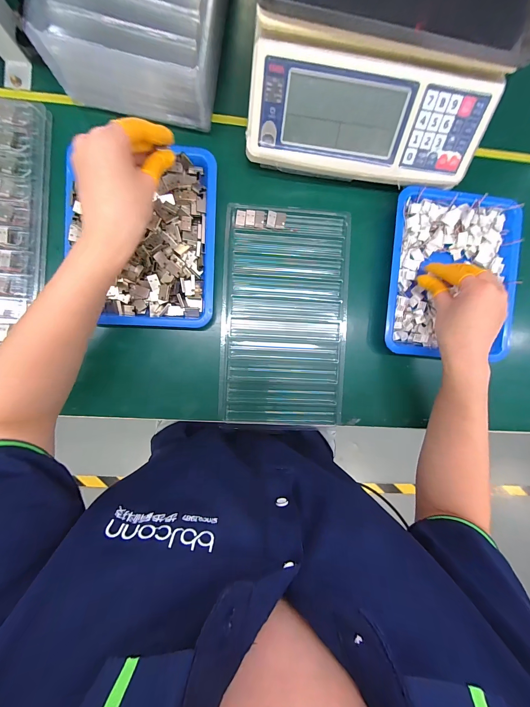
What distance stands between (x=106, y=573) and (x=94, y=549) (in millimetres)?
19

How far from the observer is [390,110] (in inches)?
12.16

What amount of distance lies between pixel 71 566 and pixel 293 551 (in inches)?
5.40

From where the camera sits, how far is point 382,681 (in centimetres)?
12.4

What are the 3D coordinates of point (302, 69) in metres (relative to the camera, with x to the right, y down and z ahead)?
(0.040, -0.300, 0.288)

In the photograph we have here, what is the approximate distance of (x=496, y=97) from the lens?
299 millimetres

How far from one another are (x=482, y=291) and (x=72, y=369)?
43.8 centimetres

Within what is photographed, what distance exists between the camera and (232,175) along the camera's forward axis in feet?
1.18

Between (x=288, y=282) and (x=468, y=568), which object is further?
(x=288, y=282)

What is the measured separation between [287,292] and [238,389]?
0.15 m

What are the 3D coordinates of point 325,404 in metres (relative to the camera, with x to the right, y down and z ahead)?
(0.082, 0.070, 0.372)

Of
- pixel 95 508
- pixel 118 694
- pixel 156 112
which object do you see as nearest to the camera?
pixel 118 694

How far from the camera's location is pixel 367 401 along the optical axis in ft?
1.28

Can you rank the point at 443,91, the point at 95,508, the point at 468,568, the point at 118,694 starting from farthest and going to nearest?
the point at 443,91 → the point at 468,568 → the point at 95,508 → the point at 118,694

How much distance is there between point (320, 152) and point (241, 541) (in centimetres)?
41.4

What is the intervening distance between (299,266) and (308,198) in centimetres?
9.3

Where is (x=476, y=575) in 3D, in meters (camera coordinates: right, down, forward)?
(0.178, 0.186, 0.229)

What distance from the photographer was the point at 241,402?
14.41 inches

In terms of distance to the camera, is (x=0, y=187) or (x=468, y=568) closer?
(x=468, y=568)

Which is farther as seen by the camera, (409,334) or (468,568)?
(409,334)

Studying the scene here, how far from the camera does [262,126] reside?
1.042ft

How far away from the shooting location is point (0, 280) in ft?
1.07

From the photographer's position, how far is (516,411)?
1.315 ft
